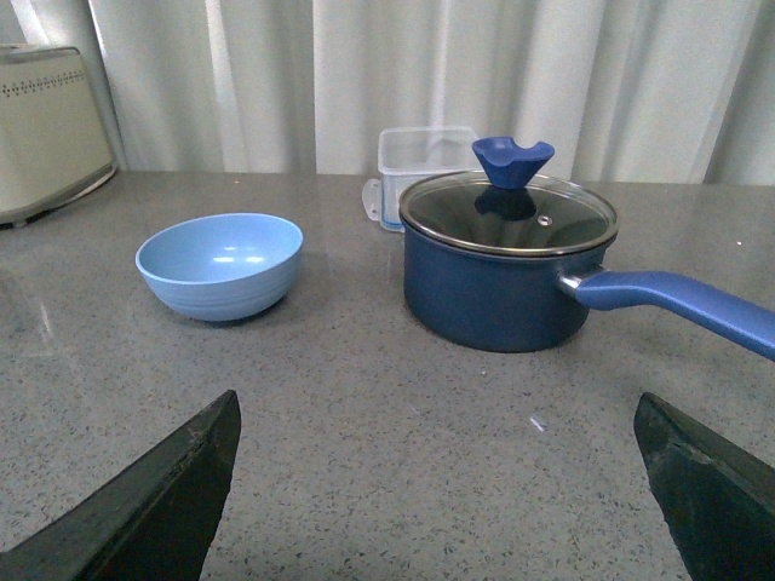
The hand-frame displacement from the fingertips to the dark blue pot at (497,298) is 0.067 metres right, 0.100 metres down and 0.216 metres forward.
